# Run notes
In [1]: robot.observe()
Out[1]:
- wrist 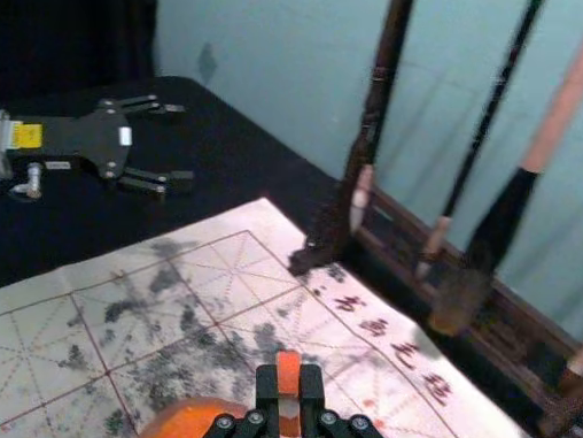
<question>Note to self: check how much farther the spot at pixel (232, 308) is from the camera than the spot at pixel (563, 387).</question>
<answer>12.1 cm</answer>
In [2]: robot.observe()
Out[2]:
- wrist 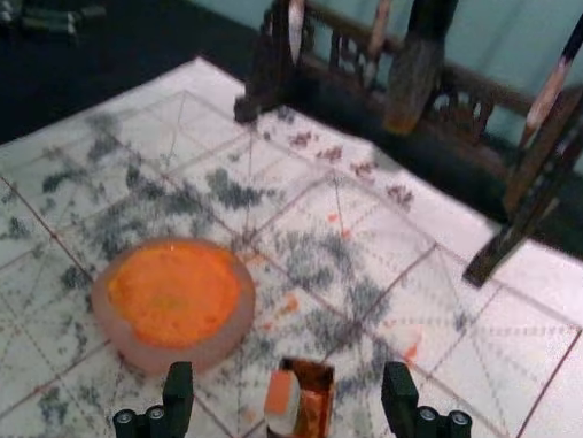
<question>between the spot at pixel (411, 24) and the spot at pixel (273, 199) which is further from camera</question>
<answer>The spot at pixel (273, 199)</answer>
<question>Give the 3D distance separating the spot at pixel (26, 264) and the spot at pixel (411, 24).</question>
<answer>29.9 cm</answer>
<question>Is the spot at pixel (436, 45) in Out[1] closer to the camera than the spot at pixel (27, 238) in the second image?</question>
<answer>Nope</answer>
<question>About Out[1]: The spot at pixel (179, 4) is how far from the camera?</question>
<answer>81.4 cm</answer>
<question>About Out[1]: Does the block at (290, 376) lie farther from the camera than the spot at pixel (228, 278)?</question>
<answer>Nope</answer>
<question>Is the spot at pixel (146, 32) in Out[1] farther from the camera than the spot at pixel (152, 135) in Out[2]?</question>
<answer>Yep</answer>
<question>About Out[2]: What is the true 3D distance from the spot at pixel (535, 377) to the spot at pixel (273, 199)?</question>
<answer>20.9 cm</answer>
